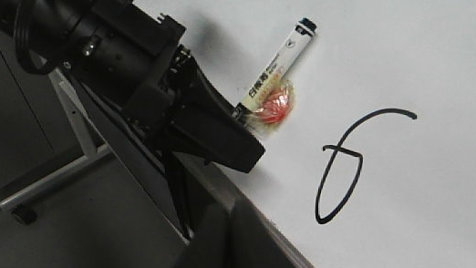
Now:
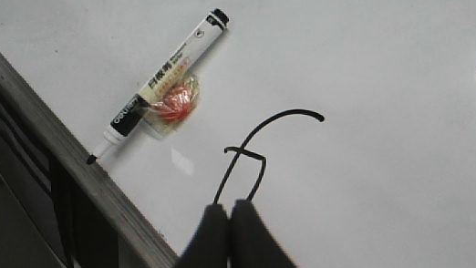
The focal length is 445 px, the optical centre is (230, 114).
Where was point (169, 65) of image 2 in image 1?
[265, 75]
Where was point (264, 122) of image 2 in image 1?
[358, 122]
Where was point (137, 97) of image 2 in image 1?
[240, 105]
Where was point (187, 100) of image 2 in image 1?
[284, 104]
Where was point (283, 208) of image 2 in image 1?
[381, 200]
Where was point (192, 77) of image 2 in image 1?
[287, 83]
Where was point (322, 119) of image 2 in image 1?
[415, 117]
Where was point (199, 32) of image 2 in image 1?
[290, 42]
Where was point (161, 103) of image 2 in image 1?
[262, 109]
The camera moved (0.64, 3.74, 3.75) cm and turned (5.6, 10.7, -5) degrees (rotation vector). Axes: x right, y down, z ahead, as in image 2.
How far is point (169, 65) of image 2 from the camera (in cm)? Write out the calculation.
In image 1: (265, 75)
Lens distortion: small
Corrected for the turn = (265, 75) rotated by (-5.6, -10.7, 5) degrees = (183, 118)
Disparity in y = 118 - 65 = 53 px
Pixels from centre = 118 - 114 = 4 px
Depth = (focal length * move down - pixels from centre * move ahead) / disparity = (445 * 3.74 - 4 * 3.75) / 53 = (1664.3 - 15) / 53 = 1649.3 / 53 = 31.1 cm
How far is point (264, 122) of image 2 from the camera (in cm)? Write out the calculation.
In image 1: (358, 122)
Lens distortion: small
Corrected for the turn = (358, 122) rotated by (-5.6, -10.7, 5) degrees = (269, 172)
Disparity in y = 172 - 122 = 50 px
Pixels from centre = 172 - 114 = 58 px
Depth = (focal length * move down - pixels from centre * move ahead) / disparity = (445 * 3.74 - 58 * 3.75) / 50 = (1664.3 - 217.5) / 50 = 1446.8 / 50 = 28.9 cm
